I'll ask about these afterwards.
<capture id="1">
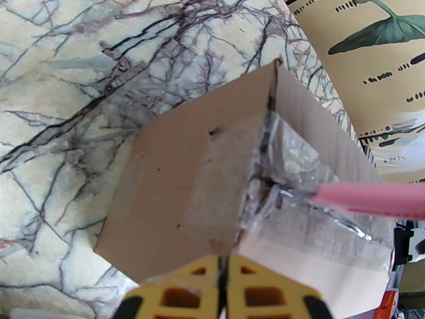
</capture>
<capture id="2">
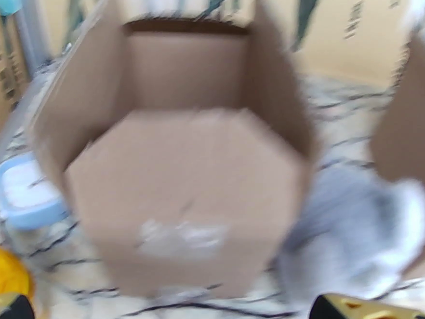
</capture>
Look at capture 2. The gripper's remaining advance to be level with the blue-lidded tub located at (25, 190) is 24.0cm.
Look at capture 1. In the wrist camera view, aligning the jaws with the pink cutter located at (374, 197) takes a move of 5.9cm to the right and 2.3cm up.
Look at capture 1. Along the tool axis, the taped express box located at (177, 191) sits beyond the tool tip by 5.0cm.
